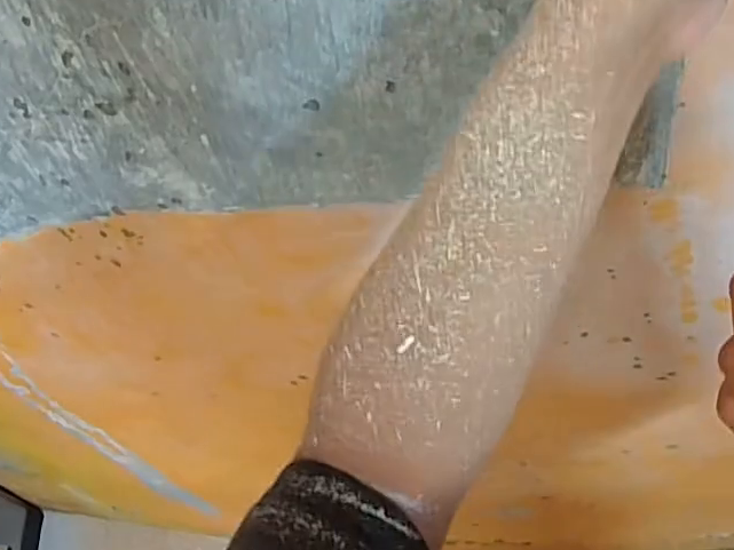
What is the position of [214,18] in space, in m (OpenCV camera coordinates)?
(-0.095, -0.143, 0.383)

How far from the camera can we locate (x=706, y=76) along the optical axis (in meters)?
0.35

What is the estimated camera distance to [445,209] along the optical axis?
0.26 meters

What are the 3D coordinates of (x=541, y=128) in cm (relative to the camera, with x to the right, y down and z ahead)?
(5.8, -5.0, 23.1)

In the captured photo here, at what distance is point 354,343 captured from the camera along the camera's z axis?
29.8 centimetres

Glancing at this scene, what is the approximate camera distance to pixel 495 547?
4.738ft

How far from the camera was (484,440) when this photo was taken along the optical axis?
30.8 cm

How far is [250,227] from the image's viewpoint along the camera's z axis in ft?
1.83

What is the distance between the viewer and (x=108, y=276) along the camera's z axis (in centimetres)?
66.5

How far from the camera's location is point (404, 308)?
0.918 ft

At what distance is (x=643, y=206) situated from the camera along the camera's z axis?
0.46 m
